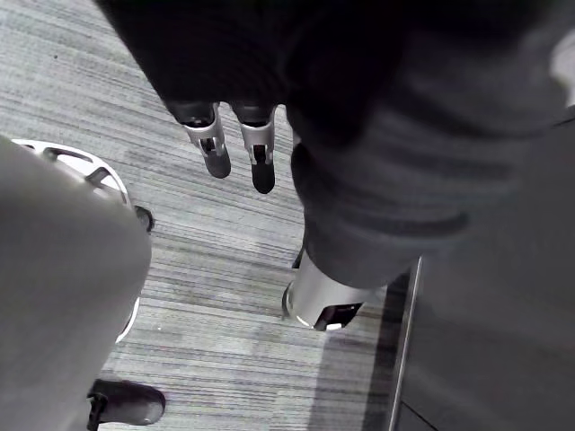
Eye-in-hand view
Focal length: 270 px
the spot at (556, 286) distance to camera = 263 mm.
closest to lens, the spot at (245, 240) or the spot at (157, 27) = The spot at (157, 27).
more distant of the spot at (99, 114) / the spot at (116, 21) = The spot at (99, 114).
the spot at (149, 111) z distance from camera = 543 mm.
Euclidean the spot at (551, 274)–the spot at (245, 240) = 494 mm.
